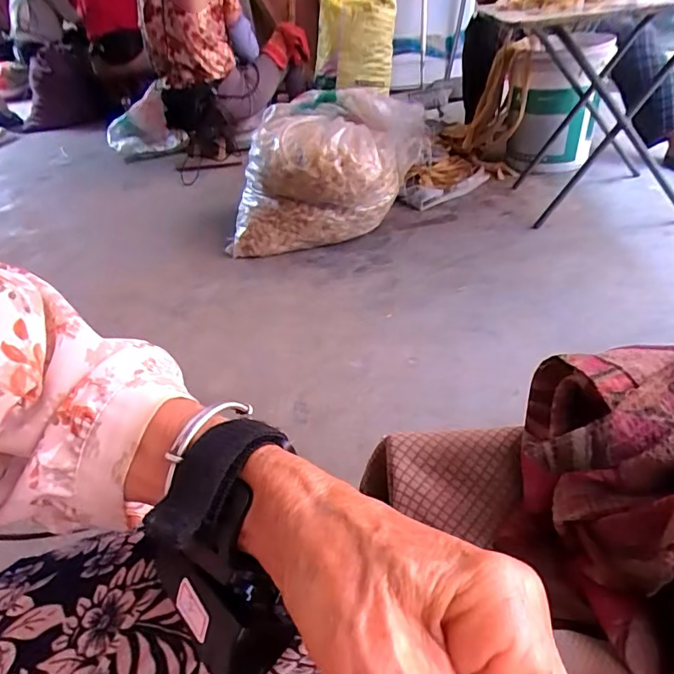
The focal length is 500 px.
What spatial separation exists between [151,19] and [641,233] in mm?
1888

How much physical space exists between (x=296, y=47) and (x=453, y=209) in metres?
1.165

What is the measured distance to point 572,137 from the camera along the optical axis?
1.483 m

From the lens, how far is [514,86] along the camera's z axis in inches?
58.89

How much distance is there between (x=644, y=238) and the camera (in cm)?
123.2

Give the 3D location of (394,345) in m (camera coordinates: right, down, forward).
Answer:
(0.120, 0.017, 1.043)

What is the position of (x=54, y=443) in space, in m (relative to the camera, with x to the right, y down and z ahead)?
(-0.126, 0.048, 0.222)

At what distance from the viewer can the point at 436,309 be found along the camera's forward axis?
1110 millimetres

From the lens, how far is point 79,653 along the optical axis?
0.798 ft

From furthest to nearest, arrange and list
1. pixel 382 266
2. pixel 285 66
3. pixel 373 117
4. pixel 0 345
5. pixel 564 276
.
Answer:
pixel 285 66 → pixel 373 117 → pixel 382 266 → pixel 564 276 → pixel 0 345

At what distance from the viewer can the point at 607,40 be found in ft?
4.459

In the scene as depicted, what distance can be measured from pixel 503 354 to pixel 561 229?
546 millimetres

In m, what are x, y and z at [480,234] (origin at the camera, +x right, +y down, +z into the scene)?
(0.393, -0.279, 1.359)

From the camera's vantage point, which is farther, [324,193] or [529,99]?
[529,99]

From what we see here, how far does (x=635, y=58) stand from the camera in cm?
150.4

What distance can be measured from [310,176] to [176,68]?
107.7cm

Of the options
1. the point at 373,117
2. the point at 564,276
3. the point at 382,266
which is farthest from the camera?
the point at 373,117

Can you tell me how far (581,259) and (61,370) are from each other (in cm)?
123.7

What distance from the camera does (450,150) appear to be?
180.5 cm

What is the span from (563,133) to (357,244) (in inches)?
26.49

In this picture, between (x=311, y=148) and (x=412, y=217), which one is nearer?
(x=311, y=148)

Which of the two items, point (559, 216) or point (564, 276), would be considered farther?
point (559, 216)

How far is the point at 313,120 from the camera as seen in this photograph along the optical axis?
4.650 feet
